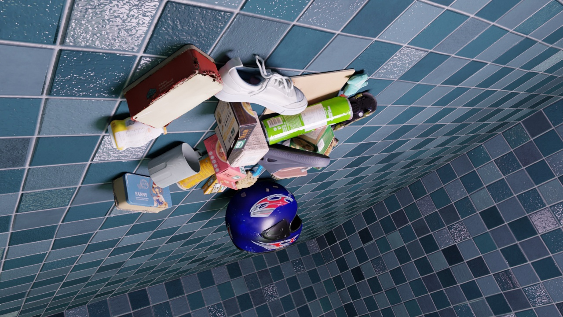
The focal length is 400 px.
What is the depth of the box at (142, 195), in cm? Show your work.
Edges: (113, 190), (170, 196)
Real size across the line of sight ≈ 15.7 cm
Size in the image = √((170 − 113)² + (196 − 190)²) = 57 px
Depth = focal length × real size ÷ size in the image = 400 × 15.7 ÷ 57 = 110.2 cm
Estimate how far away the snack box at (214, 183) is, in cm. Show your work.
Edges: (204, 194), (218, 181)
Real size across the line of sight ≈ 6.2 cm
Size in the image = √((218 − 204)² + (194 − 181)²) = 19 px
Depth = focal length × real size ÷ size in the image = 400 × 6.2 ÷ 19 = 130.5 cm
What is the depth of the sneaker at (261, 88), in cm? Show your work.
Edges: (219, 74), (304, 94)
Real size across the line of sight ≈ 18.0 cm
Size in the image = √((304 − 219)² + (94 − 74)²) = 87 px
Depth = focal length × real size ÷ size in the image = 400 × 18.0 ÷ 87 = 82.8 cm
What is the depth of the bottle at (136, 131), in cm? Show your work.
Edges: (110, 138), (165, 127)
Real size across the line of sight ≈ 11.3 cm
Size in the image = √((165 − 110)² + (138 − 127)²) = 56 px
Depth = focal length × real size ÷ size in the image = 400 × 11.3 ÷ 56 = 80.7 cm
